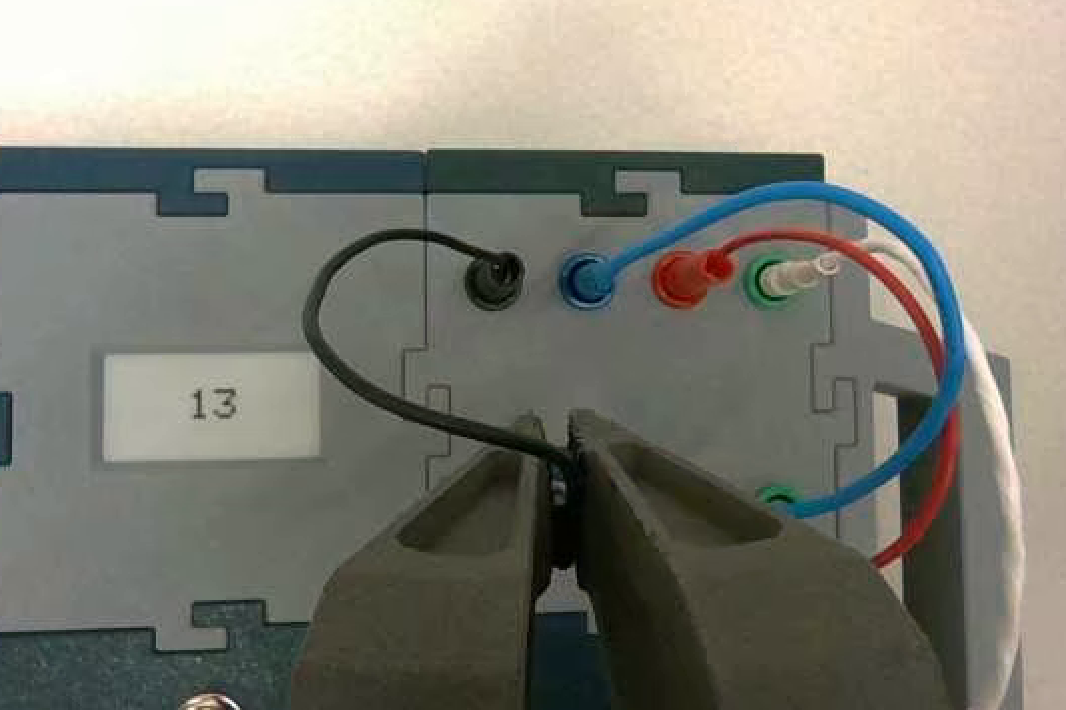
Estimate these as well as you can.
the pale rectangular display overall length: 0.048 meters
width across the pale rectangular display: 0.024 meters
